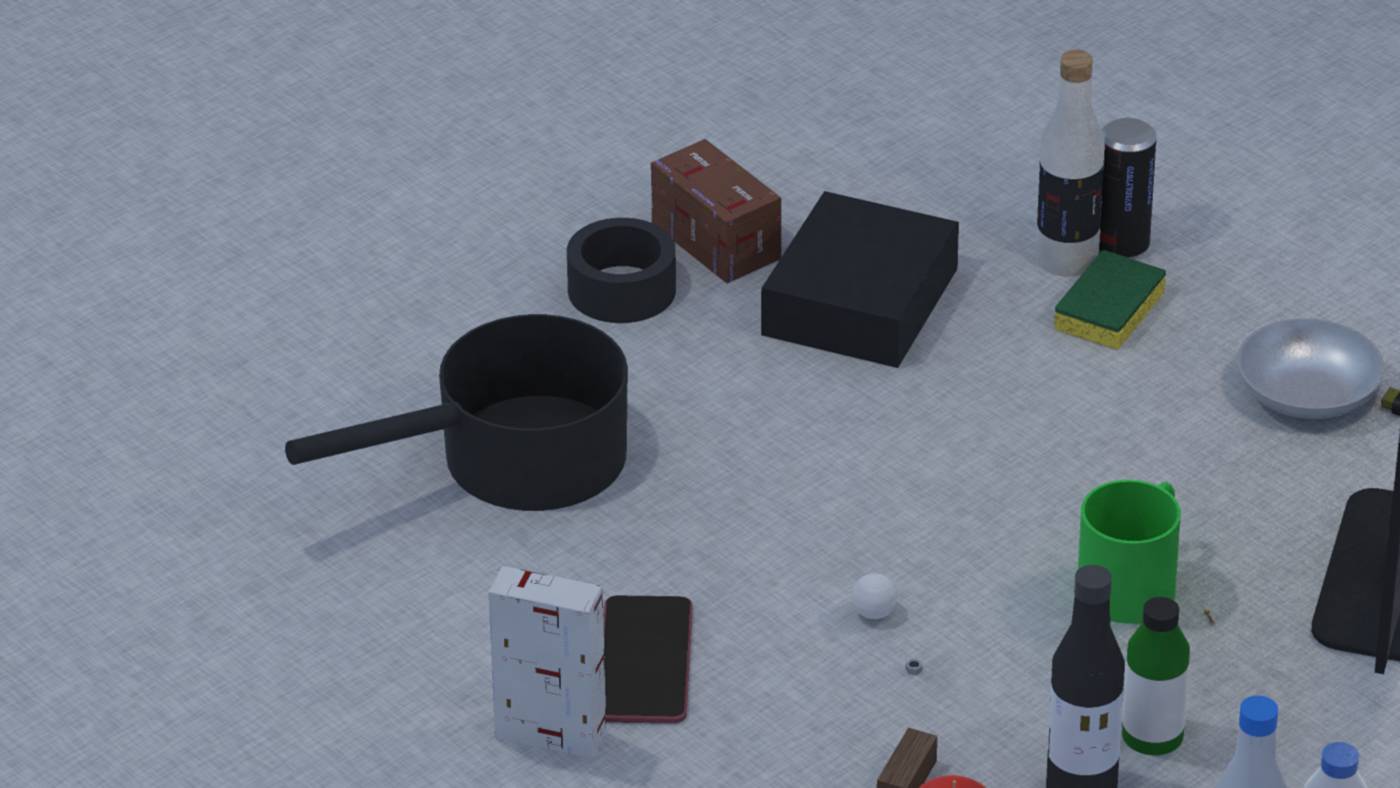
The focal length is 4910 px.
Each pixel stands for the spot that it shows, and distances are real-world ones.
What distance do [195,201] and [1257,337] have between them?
1.043 metres

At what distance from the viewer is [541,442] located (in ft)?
14.286

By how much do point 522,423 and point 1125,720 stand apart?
677 millimetres

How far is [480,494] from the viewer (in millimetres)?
4414

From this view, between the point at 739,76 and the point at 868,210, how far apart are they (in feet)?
1.100

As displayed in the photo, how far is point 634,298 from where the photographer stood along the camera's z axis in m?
4.605

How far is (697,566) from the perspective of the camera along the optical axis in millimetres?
4344

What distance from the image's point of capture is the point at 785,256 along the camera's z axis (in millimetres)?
4606

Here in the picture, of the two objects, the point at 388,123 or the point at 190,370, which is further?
the point at 388,123

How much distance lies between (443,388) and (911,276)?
1.569 ft

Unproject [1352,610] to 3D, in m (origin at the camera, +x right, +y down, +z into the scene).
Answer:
(0.569, 0.189, 4.276)

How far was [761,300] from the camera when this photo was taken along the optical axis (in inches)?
180.26

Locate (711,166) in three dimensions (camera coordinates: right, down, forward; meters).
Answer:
(0.011, -0.218, 4.692)

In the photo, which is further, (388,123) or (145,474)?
(388,123)

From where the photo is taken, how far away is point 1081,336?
15.075ft

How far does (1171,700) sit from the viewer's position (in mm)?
4111

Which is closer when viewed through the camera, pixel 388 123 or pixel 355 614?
pixel 355 614
